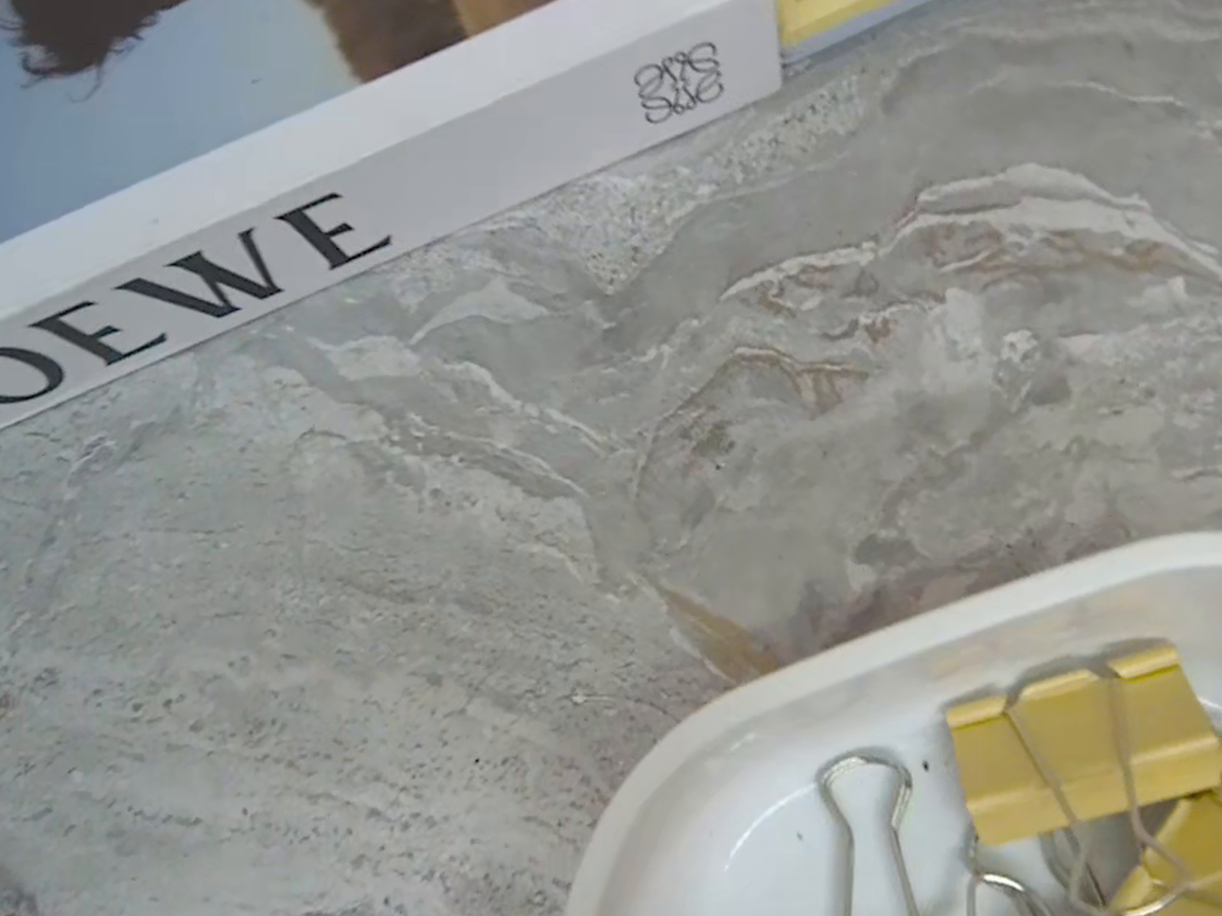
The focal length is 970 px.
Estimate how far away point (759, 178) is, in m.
0.257
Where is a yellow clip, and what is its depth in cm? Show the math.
Pixel: (1088, 710)
Edges: (962, 780), (1203, 711)
Apparent span = √((1203 - 962)² + (780 - 711)²) = 251 px
True span ≈ 4.9 cm
Depth = focal length × true span / apparent span = 970 × 4.9 / 251 = 18.9 cm
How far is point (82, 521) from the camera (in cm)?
25.6
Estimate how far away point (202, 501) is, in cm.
25.3
